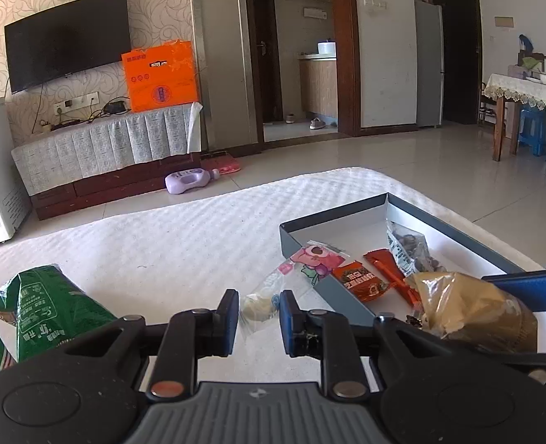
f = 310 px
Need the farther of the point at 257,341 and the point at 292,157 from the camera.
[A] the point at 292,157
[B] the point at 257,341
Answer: A
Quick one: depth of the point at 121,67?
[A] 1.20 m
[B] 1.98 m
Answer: B
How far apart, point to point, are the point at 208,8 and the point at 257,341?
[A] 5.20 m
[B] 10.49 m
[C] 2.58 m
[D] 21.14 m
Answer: C
